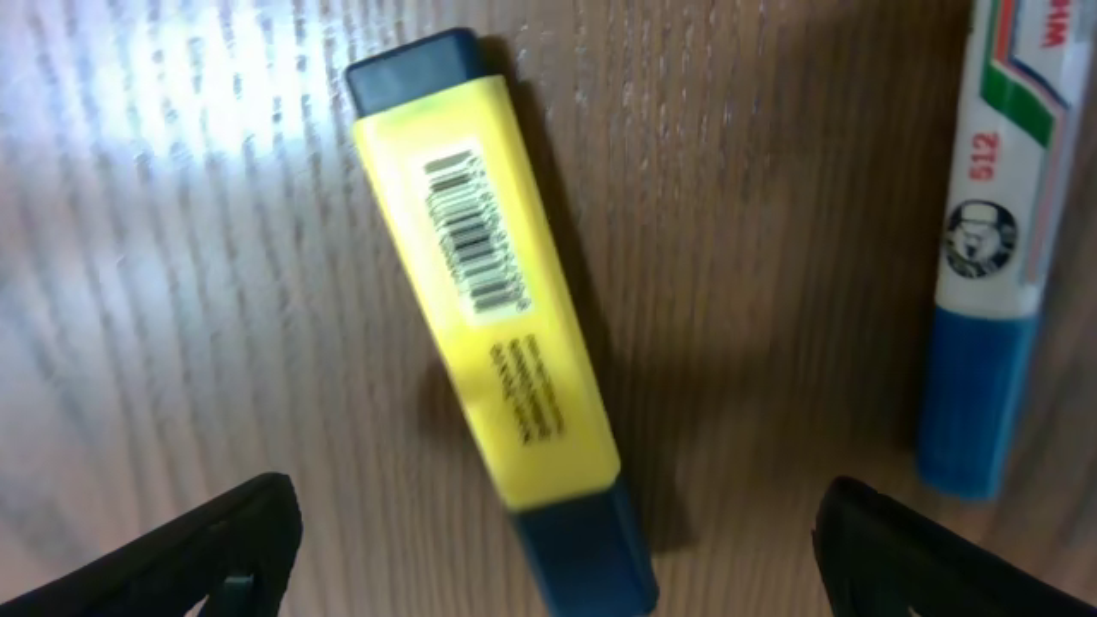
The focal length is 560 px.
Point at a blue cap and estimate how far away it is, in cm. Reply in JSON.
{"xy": [977, 403], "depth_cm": 10.1}
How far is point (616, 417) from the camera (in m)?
0.117
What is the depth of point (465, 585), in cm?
13.3
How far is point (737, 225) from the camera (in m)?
0.102
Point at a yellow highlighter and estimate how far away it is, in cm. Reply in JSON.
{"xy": [489, 326], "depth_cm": 9.3}
